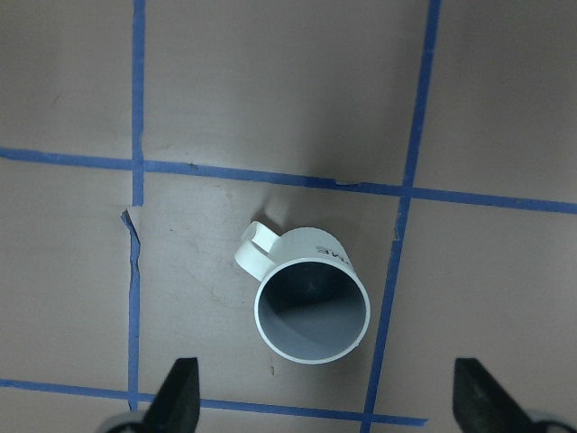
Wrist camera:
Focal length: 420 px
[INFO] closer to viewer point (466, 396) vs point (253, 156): point (466, 396)
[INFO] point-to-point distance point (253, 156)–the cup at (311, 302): 14.5 cm
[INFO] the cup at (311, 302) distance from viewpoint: 39.2 cm
